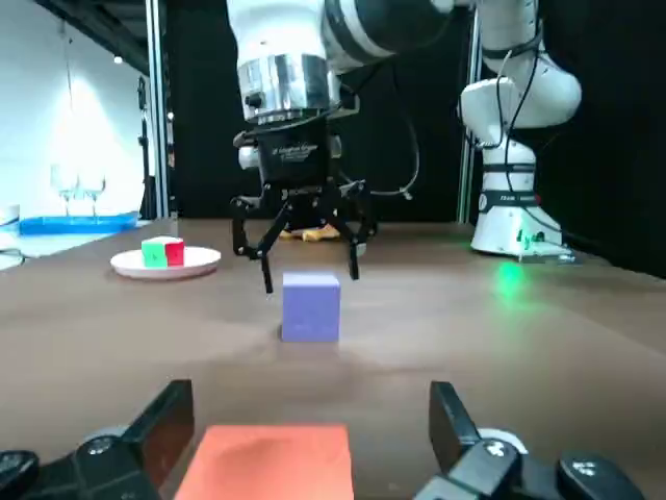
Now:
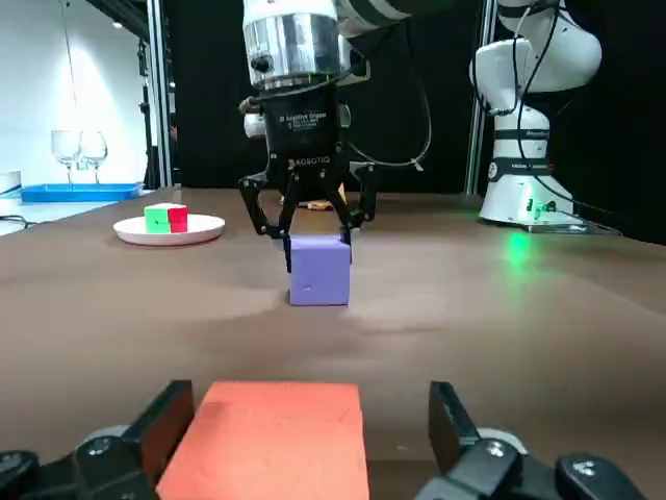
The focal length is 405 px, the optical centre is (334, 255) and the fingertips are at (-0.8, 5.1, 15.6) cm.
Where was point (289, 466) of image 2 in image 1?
out of view
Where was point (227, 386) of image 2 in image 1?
[222, 430]
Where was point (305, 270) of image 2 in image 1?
[296, 304]
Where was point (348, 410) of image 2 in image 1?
[336, 452]
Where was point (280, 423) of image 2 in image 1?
[272, 463]
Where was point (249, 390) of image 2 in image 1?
[241, 435]
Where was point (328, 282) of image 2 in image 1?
[318, 317]
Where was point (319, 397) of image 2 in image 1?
[309, 441]
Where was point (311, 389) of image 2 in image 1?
[301, 430]
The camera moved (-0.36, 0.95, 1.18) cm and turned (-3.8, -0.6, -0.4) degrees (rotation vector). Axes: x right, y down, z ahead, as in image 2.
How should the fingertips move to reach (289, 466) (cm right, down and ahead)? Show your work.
Same point in image 1: out of view, so can't triangulate
Depth ~ 12.3 cm
Right of the camera = (x - centre x) * depth / focal length = (289 - 334) * 12.3 / 405 = -1.4 cm
Down from the camera = (y - centre y) * depth / focal length = (466 - 255) * 12.3 / 405 = 6.4 cm
From the fingertips = (right, down, depth) - fingertips = (-1.4, 6.4, 12.3) - (-0.8, 5.1, 15.6) = (-0.6, 1.3, -3.3) cm
Between the fingers? maybe
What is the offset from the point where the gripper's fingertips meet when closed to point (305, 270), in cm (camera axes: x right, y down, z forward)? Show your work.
Same point in image 1: (296, 304)
Lens distortion: small
Corrected for the turn = (296, 304) rotated by (3.8, 0.6, 0.4) degrees = (300, 277)
Disparity in y = 277 - 270 = 7 px, too small to triangulate
Depth ~ 40.2 cm
Right of the camera = (x - centre x) * depth / focal length = (305 - 334) * 40.2 / 405 = -2.9 cm
Down from the camera = (y - centre y) * depth / focal length = (270 - 255) * 40.2 / 405 = 1.5 cm
From the fingertips = (right, down, depth) - fingertips = (-2.9, 1.5, 40.2) - (-0.8, 5.1, 15.6) = (-2.1, -3.6, 24.6) cm
Between the fingers? no
